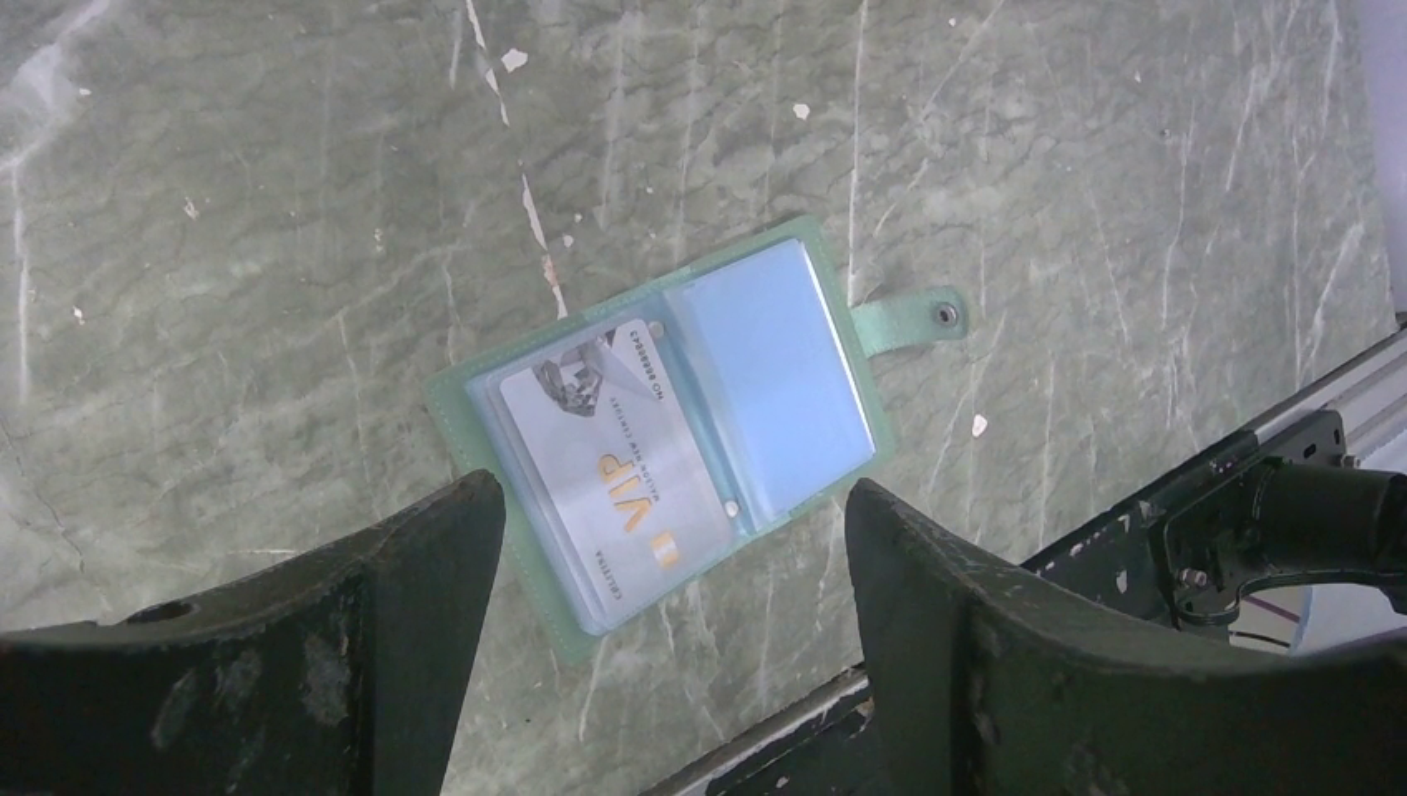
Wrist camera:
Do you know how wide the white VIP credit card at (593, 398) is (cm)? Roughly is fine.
The real width of the white VIP credit card at (593, 398) is roughly 5 cm.
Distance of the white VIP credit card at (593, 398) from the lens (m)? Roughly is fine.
The z-distance from the camera to the white VIP credit card at (593, 398) is 0.23 m.
